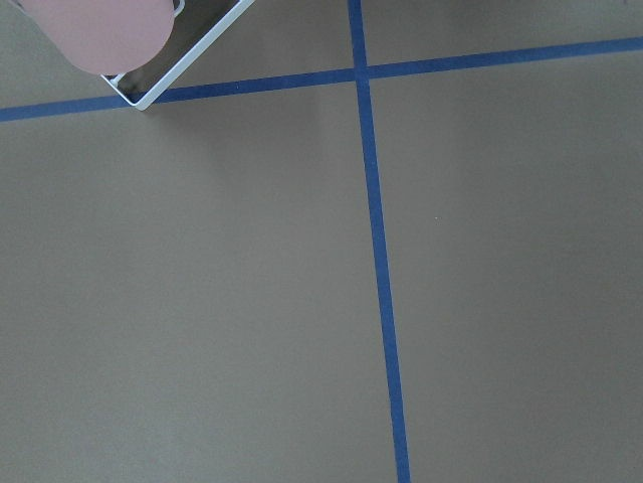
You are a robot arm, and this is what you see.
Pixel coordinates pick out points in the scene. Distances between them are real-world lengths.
For the log: distance between point [213, 451] and point [395, 375]? Answer in a sentence.

The real-world distance between point [213, 451] and point [395, 375] is approximately 15.3 cm.

What is the depth value of point [213, 451]? Tell me briefly.

The z-distance from the camera to point [213, 451] is 36.5 cm.

Distance of point [475, 209] from the lens? Tell me briefly.

Point [475, 209] lies at roughly 35.8 cm from the camera.

Report the point-to-point distance between point [475, 209] and point [399, 48]. Answer in a sentence.

The vector from point [475, 209] to point [399, 48] has a length of 13.6 cm.

